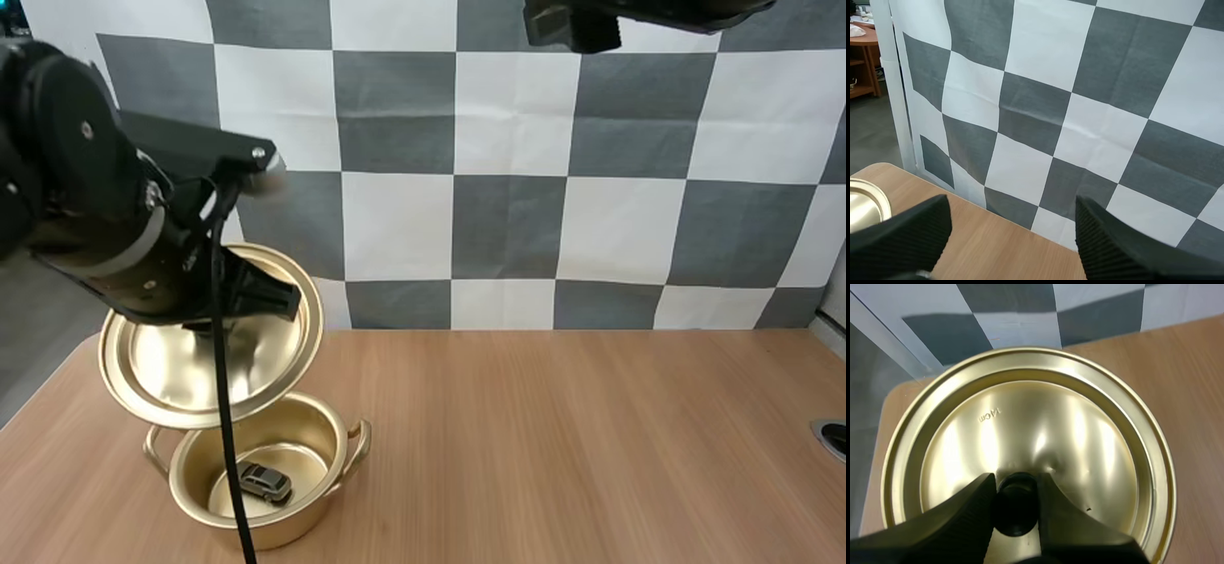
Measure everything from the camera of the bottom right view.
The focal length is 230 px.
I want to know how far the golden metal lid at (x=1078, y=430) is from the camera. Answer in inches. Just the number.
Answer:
5.8
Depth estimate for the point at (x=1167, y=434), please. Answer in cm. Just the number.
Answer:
36.5
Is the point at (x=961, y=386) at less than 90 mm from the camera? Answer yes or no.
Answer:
no
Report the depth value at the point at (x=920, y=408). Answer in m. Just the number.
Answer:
0.147
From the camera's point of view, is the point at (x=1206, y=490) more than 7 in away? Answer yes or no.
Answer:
yes
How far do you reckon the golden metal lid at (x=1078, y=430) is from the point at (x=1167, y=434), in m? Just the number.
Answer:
0.282
